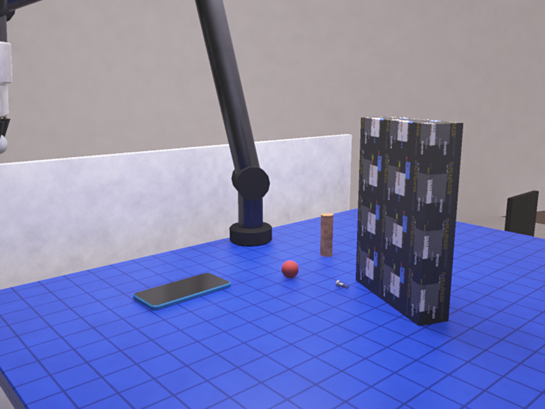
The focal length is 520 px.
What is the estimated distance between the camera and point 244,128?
1.064 meters

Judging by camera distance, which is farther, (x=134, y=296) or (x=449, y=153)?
(x=134, y=296)

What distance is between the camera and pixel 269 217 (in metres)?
1.380

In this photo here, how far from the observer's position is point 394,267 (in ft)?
2.546

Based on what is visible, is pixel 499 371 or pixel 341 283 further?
pixel 341 283

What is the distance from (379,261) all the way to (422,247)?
0.406 feet

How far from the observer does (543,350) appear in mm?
659

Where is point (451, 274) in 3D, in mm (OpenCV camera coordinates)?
(252, 98, 727)

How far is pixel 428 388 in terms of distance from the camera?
57.6 cm

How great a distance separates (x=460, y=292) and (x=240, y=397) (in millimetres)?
452

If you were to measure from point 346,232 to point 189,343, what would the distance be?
614mm

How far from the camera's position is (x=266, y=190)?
1.088 metres

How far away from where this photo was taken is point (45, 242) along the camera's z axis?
3.290 feet

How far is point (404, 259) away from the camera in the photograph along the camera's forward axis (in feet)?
2.459

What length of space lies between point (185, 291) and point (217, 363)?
0.225 meters

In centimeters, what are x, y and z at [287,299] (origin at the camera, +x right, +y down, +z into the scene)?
(2.3, 15.1, 82.3)
